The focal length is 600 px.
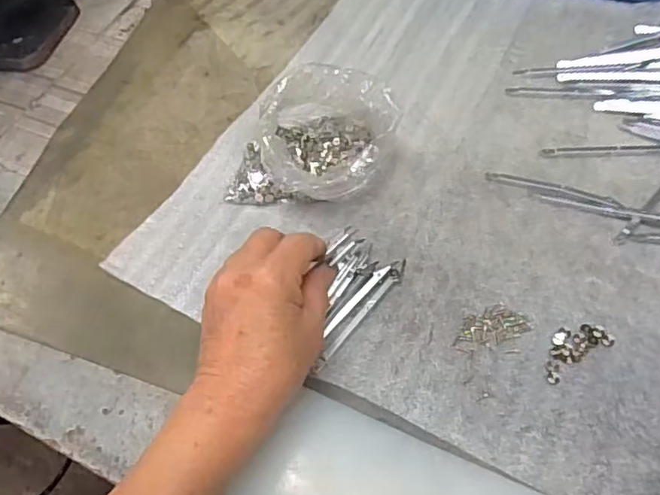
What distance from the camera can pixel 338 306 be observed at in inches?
14.79

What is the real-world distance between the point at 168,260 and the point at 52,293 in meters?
0.084

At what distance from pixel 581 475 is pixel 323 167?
9.75 inches

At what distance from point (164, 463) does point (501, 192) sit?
0.274 m

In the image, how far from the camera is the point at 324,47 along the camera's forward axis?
1.676 ft

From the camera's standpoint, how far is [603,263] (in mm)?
376

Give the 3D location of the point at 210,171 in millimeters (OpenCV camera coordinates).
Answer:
(-91, -57, 450)

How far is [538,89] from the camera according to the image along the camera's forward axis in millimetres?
458

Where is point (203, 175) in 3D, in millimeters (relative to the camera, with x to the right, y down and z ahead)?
(-96, -54, 448)

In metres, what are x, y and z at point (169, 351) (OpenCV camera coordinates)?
(-0.102, 0.066, 0.379)

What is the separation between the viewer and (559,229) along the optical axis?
391 mm

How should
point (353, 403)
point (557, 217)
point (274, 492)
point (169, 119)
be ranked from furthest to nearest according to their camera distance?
point (169, 119) → point (557, 217) → point (353, 403) → point (274, 492)

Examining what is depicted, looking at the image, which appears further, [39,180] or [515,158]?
[39,180]

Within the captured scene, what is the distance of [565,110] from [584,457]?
25.3cm

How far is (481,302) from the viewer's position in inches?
14.60

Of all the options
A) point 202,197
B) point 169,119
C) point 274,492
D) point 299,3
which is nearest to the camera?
point 274,492

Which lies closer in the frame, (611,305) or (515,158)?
(611,305)

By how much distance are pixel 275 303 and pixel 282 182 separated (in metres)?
0.110

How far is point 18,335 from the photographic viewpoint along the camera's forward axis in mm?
396

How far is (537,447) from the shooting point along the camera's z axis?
1.049 feet

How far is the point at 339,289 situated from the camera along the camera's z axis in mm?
379

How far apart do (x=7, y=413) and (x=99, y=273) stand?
0.340ft
